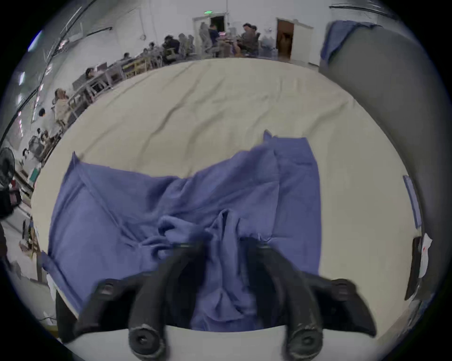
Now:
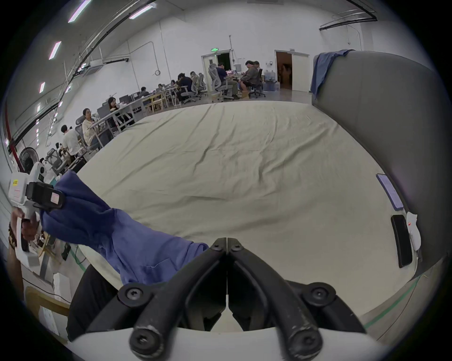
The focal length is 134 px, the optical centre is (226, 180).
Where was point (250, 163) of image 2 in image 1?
[242, 134]
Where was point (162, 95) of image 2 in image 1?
[146, 59]
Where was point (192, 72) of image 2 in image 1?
[181, 35]
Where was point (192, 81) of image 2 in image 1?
[180, 43]
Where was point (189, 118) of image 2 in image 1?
[164, 76]
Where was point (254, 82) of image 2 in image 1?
[249, 46]
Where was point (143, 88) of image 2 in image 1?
[126, 54]
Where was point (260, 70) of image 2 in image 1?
[258, 34]
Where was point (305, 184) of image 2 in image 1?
[337, 184]
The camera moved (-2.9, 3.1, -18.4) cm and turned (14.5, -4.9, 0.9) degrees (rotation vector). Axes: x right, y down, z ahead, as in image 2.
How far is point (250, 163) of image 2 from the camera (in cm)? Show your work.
In image 1: (242, 134)
Lens distortion: small
Corrected for the turn = (242, 134) rotated by (-14.5, 4.9, -0.9) degrees = (252, 169)
Shift in y = 169 - 163 = 6 px, too small to triangulate
Depth by eye ~ 41.2 cm
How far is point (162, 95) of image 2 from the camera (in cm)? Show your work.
In image 1: (146, 59)
Lens distortion: too large to triangulate
Depth by eye ~ 421.8 cm
